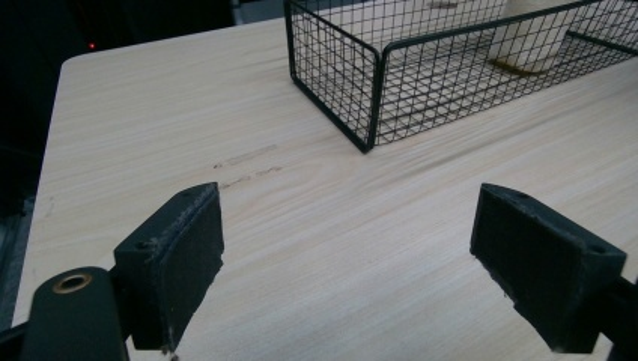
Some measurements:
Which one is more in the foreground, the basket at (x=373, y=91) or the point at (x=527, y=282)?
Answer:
the point at (x=527, y=282)
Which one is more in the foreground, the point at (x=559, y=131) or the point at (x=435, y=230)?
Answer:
the point at (x=435, y=230)
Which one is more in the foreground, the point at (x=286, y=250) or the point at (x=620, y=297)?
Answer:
the point at (x=620, y=297)
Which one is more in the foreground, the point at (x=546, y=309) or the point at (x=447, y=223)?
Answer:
the point at (x=546, y=309)
